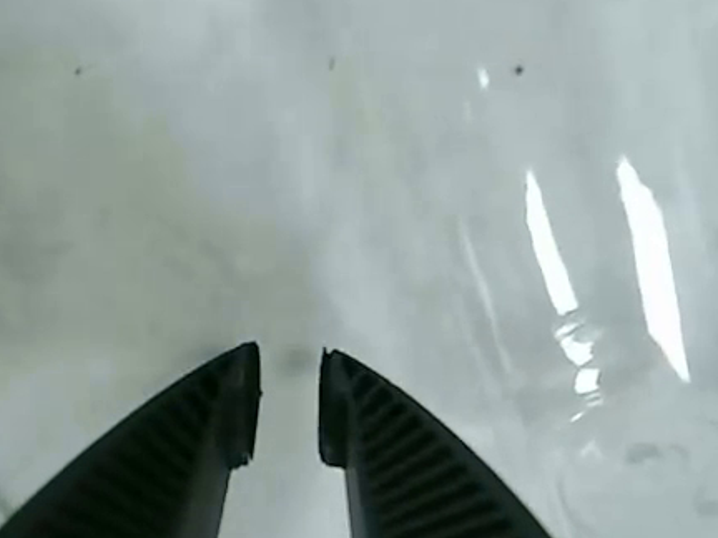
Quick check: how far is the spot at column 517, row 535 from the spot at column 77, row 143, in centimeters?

8.7 centimeters

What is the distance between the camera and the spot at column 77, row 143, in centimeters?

11.8 centimeters

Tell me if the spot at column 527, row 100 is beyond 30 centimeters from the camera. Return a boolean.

false

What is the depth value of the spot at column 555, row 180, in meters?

0.125 meters

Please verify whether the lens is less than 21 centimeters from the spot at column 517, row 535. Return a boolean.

true

